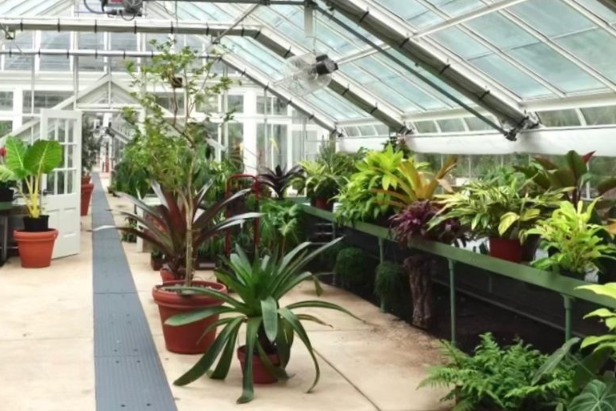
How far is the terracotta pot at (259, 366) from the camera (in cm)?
376.4
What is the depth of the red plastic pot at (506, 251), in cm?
367.8
